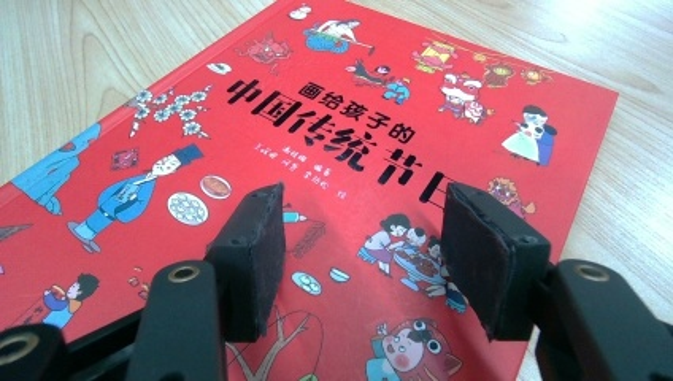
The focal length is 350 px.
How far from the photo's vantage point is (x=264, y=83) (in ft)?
0.513

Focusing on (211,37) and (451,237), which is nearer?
(451,237)

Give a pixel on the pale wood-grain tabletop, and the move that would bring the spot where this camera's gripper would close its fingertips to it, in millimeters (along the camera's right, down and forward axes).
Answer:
(88, 54), offset (-147, -82, 79)

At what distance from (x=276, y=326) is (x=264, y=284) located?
0.098 feet

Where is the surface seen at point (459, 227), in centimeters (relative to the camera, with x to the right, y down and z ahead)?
(3.0, 0.9, 8.3)

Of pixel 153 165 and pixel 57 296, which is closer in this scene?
pixel 57 296

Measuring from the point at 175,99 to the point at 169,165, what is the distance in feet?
0.125

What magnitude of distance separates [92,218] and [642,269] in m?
0.188

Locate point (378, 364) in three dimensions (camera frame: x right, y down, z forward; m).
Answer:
(0.011, 0.046, 0.091)

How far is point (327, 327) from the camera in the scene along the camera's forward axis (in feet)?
0.317

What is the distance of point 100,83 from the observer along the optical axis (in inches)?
6.97

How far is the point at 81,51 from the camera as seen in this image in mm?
193

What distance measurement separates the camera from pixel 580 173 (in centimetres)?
12.5

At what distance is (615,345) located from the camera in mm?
47

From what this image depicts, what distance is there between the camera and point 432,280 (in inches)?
4.08

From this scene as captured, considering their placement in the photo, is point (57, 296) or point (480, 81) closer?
point (57, 296)

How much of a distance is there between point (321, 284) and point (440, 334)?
1.42 inches

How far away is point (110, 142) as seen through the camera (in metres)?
0.139

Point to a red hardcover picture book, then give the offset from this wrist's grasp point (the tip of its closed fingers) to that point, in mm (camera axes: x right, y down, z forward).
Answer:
(238, 143), offset (-47, -25, 24)
